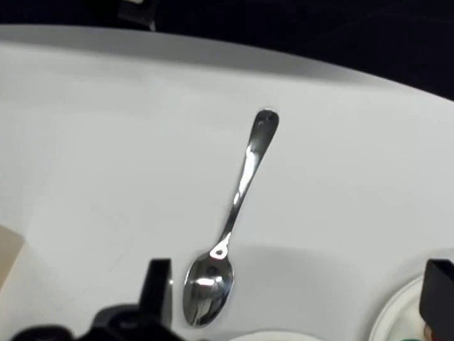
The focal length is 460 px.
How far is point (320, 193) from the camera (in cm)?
37.0
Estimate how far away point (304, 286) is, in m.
0.376
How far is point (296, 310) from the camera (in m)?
0.377
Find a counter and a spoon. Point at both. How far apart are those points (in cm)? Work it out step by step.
Counter: pixel (104, 132), depth ≈ 36.2 cm
Spoon: pixel (233, 215), depth ≈ 37.0 cm
Gap across the image ≈ 12.0 cm
Depth gap = 37.0 - 36.2 = 0.8 cm
Total distance = √(gap across the image² + depth gap²) = √(12.0² + 0.8²) = 12.0 cm
